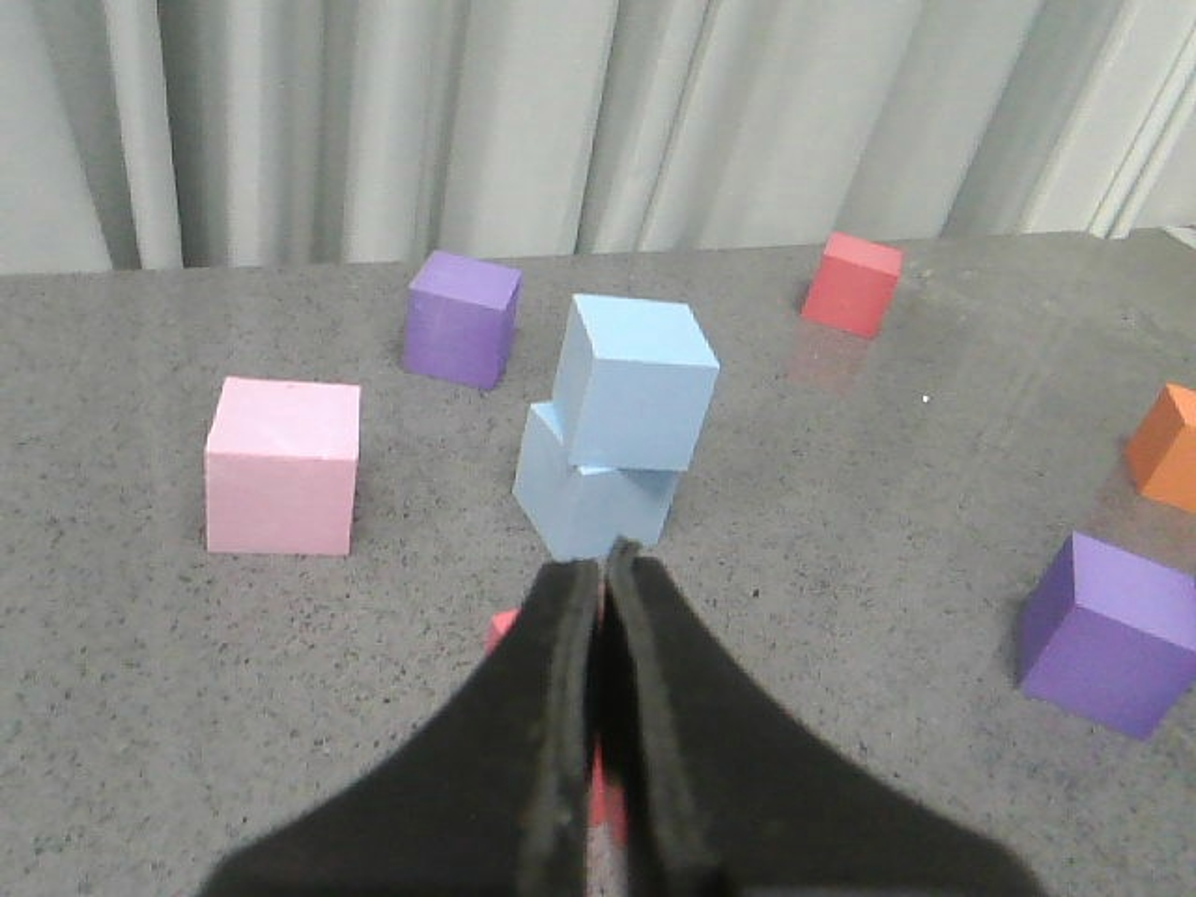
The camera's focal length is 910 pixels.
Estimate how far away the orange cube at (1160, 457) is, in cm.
64.4
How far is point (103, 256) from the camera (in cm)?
61.2
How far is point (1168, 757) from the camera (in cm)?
43.3
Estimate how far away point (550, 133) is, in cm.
71.8
